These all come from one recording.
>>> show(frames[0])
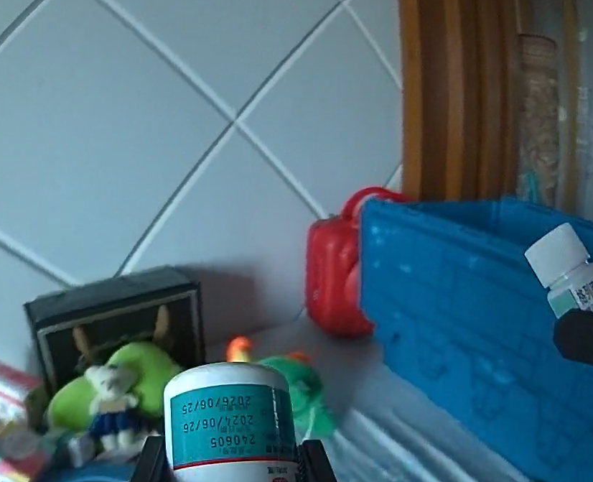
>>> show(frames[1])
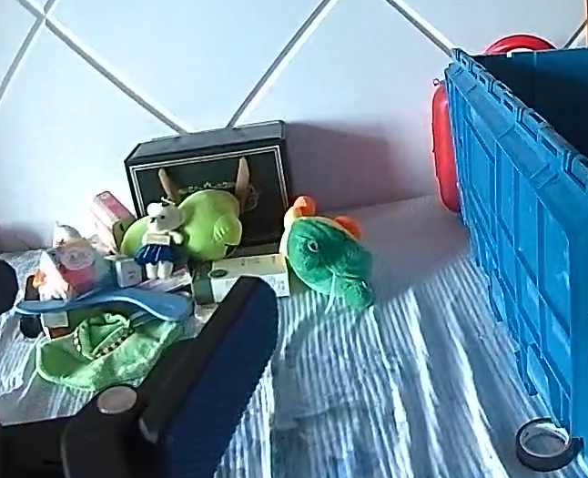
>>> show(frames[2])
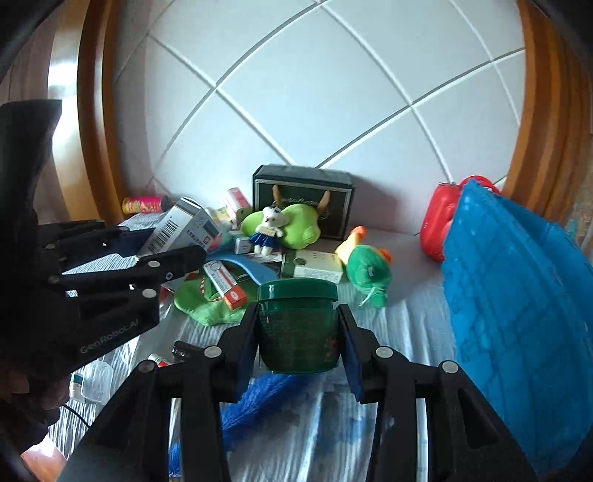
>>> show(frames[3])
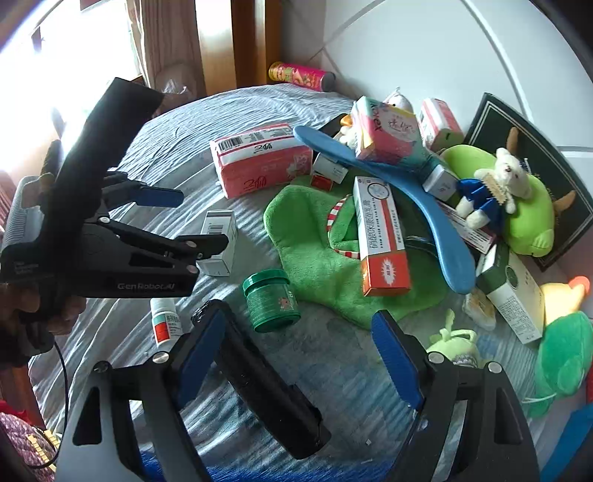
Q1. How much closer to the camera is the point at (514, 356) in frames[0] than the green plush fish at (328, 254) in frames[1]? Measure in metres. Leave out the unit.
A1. 0.244

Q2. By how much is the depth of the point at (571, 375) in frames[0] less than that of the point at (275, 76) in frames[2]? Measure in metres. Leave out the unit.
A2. 0.115

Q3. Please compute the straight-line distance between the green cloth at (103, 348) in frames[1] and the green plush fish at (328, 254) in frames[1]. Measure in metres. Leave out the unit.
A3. 0.338

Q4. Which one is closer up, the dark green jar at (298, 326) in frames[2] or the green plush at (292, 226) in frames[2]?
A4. dark green jar

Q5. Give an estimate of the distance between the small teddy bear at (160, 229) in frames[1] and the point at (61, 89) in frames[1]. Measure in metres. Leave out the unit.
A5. 0.397

